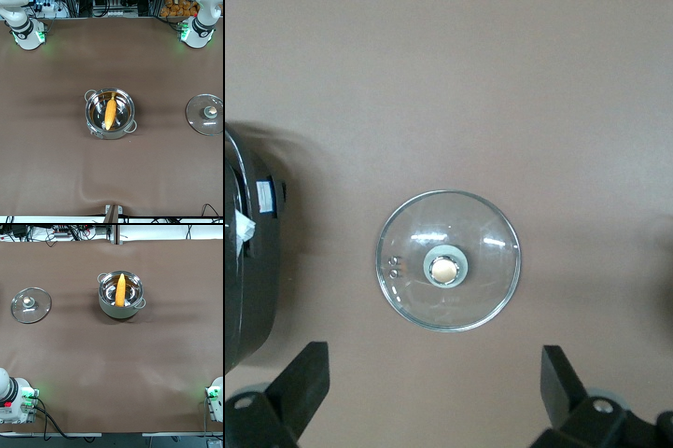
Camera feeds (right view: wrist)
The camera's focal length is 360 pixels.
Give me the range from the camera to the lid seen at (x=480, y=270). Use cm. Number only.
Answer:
60.2
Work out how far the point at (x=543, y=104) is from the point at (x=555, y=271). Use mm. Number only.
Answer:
272
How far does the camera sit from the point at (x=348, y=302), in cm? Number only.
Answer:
61.9
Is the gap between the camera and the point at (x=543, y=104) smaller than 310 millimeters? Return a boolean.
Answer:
False
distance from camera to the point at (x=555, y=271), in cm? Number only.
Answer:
59.6
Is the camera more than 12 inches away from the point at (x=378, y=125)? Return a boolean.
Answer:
True
